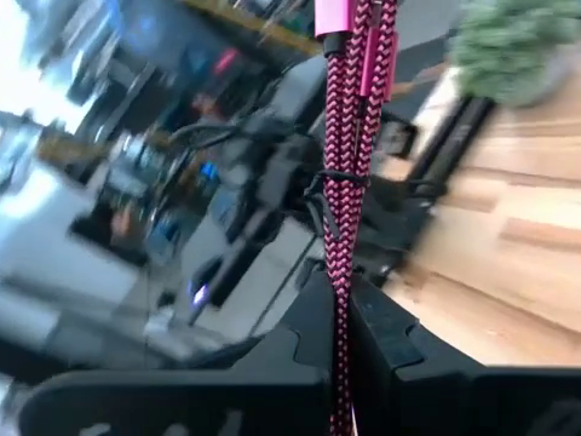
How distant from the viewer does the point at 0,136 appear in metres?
3.556

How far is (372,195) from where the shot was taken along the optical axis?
34.1 centimetres

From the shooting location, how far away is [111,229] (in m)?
4.040

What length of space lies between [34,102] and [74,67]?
0.480m

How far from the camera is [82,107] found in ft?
11.775

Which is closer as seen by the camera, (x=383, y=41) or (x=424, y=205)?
(x=383, y=41)

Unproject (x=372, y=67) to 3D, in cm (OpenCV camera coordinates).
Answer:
(2.1, -3.9, 10.1)

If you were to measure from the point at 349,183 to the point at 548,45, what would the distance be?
0.485 m

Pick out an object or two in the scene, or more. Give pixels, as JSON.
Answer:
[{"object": "bundled dark red cable", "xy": [339, 262]}]

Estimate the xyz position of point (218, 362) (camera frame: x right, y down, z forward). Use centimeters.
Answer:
(-8.9, 18.0, 49.0)

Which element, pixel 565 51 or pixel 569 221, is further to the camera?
pixel 565 51

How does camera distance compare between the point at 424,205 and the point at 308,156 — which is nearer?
the point at 308,156

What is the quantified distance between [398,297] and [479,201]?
0.532 feet

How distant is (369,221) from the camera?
0.332m

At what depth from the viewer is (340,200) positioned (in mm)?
105

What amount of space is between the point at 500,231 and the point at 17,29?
410.3cm

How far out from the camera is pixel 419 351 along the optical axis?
0.206 feet

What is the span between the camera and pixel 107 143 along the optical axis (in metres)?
3.709
